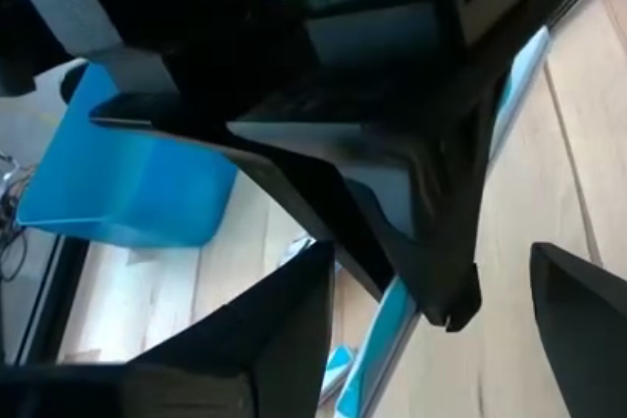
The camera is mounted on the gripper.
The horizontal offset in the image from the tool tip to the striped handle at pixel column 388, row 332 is 1.0 centimeters left.
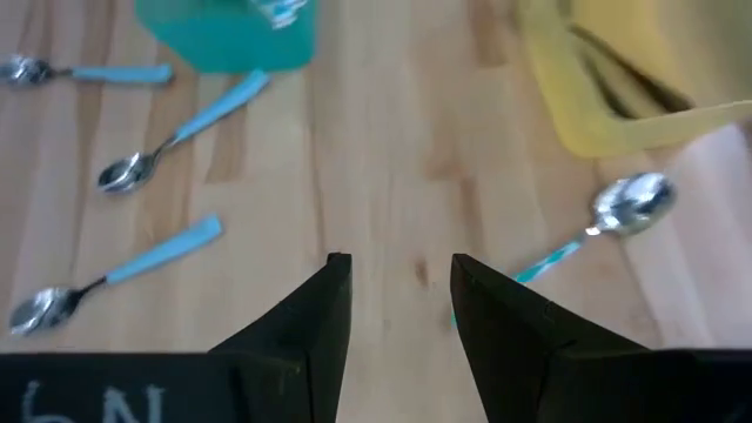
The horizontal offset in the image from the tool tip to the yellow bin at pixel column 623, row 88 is 18.8 centimeters right.
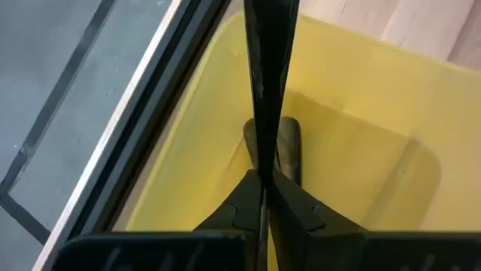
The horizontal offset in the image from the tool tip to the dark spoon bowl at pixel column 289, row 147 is 1.6 centimeters right.
